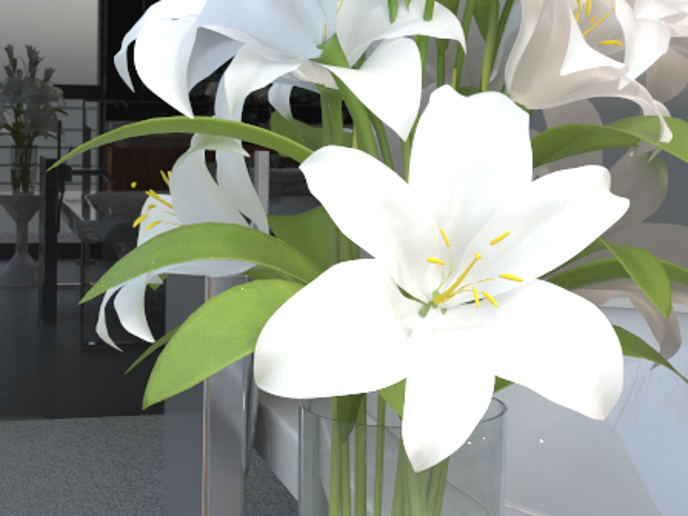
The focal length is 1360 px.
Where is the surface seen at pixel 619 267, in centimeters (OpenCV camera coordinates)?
(18, 1, 90)

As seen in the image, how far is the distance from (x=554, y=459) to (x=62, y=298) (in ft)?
5.75

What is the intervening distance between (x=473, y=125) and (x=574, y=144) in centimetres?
19

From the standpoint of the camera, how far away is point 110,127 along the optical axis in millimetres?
4101

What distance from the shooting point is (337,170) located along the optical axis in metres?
0.74

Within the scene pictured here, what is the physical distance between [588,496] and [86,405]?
1.80 m

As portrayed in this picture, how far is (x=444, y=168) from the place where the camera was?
2.50ft

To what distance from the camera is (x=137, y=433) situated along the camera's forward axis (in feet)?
13.1

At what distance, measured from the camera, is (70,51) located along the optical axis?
4.04 meters

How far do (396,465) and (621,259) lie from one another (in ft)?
0.64

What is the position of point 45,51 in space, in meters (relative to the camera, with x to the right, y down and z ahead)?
(-0.89, -0.61, 4.03)

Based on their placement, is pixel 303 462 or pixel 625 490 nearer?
pixel 303 462

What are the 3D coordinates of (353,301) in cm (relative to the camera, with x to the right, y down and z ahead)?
(0, 2, 72)

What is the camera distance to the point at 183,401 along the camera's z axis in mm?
2088

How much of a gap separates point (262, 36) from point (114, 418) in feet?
11.6

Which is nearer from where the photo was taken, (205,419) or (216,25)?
(216,25)

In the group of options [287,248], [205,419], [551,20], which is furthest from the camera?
[205,419]

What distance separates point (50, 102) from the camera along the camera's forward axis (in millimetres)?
4045

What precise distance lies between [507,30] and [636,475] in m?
2.06

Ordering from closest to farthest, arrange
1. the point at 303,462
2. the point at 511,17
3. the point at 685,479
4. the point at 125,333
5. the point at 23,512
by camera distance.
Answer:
the point at 303,462 < the point at 511,17 < the point at 685,479 < the point at 23,512 < the point at 125,333

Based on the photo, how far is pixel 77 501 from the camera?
3.30 metres

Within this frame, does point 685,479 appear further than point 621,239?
Yes

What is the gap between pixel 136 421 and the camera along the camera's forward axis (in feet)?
13.6
